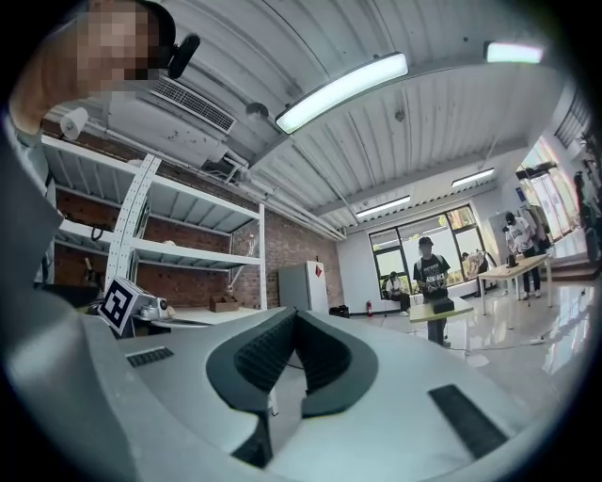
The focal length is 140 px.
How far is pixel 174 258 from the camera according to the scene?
90.3cm

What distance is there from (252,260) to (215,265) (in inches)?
20.62

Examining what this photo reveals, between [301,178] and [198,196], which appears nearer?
[198,196]

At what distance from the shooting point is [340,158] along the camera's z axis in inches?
75.33

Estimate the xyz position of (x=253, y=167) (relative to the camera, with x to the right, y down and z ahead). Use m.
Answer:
(-0.568, -0.973, 1.661)

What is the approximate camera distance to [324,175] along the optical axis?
84.84 inches

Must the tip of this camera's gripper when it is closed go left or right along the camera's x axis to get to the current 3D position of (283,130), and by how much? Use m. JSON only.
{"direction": "left", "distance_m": 0.121}

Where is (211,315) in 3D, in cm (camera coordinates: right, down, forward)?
(-55.8, 46.4, 78.4)

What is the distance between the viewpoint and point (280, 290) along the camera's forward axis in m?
2.04

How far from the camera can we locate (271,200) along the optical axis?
210.9cm

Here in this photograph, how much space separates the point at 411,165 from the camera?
1.97 meters

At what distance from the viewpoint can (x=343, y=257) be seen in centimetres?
464.3

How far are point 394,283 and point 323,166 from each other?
3.56 meters

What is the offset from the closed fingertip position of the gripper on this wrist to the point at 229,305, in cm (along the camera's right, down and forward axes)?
(-50.6, 41.4, 87.0)

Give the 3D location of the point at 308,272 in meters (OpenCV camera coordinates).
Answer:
(0.140, 0.376, 1.829)

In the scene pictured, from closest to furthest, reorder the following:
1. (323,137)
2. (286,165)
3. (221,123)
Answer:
(221,123)
(323,137)
(286,165)

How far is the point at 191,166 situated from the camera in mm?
1258

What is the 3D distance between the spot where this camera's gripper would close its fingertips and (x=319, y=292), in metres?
1.94

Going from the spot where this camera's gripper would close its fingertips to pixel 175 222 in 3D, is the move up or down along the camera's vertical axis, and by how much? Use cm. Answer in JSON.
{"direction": "up", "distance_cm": 25.6}

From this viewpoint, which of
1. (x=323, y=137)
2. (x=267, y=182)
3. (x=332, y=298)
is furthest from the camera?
(x=332, y=298)

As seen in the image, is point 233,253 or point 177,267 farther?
point 233,253

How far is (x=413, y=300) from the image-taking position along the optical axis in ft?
10.43

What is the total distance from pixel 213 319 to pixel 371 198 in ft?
9.89

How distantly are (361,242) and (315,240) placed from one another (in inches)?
72.11

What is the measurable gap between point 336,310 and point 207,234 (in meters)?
2.99

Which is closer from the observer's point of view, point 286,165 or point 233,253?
point 233,253

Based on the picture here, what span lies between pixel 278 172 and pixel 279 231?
38.80 inches
